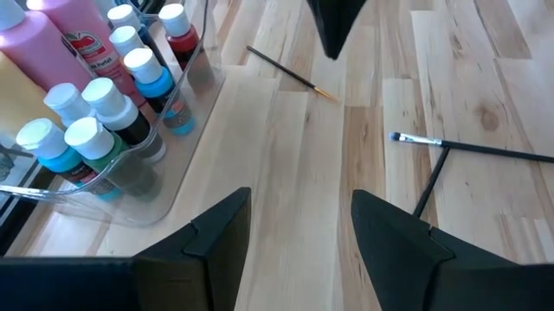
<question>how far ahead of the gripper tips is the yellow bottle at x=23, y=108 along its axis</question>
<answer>Looks like 5.0 inches.</answer>
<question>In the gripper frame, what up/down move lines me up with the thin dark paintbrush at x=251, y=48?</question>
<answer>It's 2.6 inches up.</answer>
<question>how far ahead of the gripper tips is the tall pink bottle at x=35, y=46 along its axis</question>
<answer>Looks like 5.8 inches.</answer>
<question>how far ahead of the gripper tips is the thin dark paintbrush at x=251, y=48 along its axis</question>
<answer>Looks like 13.1 inches.</answer>
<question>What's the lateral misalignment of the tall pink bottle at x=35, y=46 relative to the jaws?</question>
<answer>From here, 8.2 inches left.</answer>
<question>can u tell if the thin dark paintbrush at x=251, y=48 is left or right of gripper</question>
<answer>The thin dark paintbrush at x=251, y=48? left.</answer>
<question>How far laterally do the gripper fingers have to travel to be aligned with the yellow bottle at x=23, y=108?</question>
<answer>8.6 inches left, roughly.</answer>
